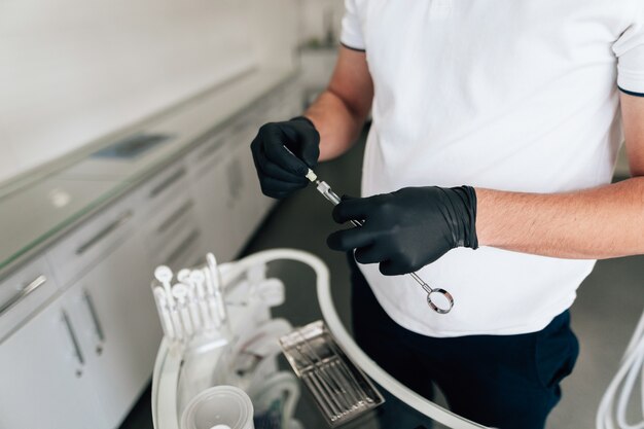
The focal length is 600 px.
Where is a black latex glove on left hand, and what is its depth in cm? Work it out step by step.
Location: (407, 226)
Edges: (327, 239), (475, 216)
Apparent size = sqrt((475 - 327)^2 + (239 - 216)^2) = 150 px
Real size: about 17.2 cm
Depth = focal length * real size / apparent size = 600 * 17.2 / 150 = 68.8 cm
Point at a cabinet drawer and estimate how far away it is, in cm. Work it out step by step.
Location: (91, 241)
Edges: (54, 273), (134, 205)
Apparent size = sqrt((134 - 54)^2 + (273 - 205)^2) = 105 px
Real size: about 21.6 cm
Depth = focal length * real size / apparent size = 600 * 21.6 / 105 = 123.4 cm
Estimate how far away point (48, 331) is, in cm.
112.5
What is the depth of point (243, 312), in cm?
97.4
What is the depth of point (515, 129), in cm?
72.7
